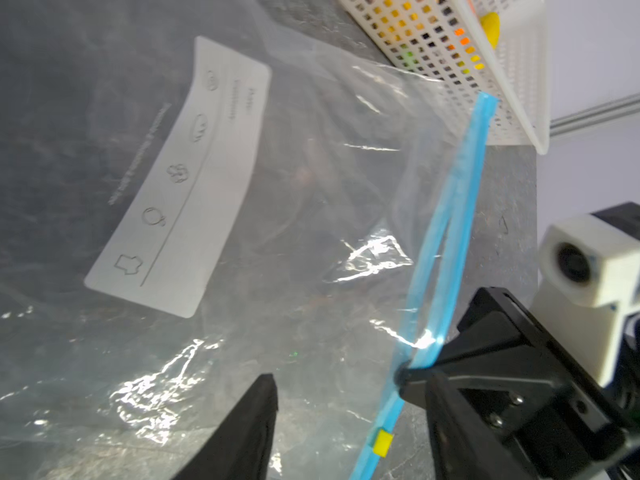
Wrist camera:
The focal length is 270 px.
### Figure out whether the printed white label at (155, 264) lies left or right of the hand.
Left

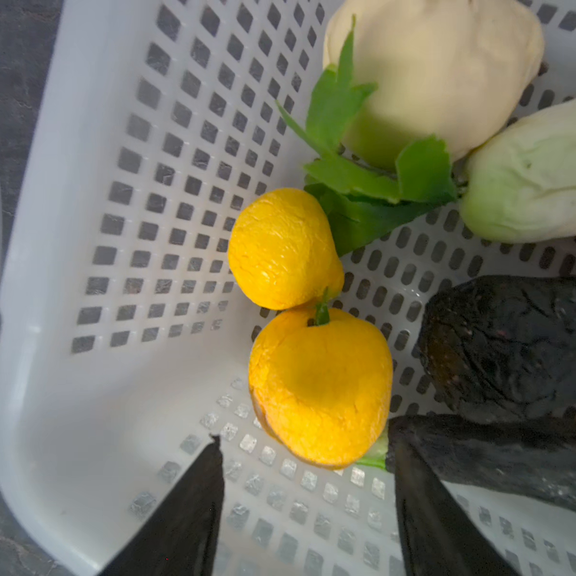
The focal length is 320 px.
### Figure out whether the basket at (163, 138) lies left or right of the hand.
Left

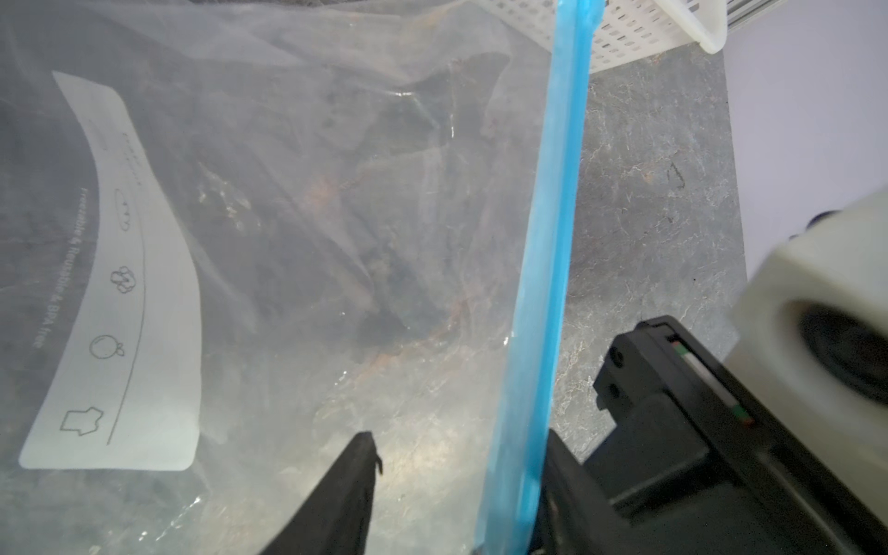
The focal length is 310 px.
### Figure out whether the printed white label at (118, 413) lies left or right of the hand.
Left

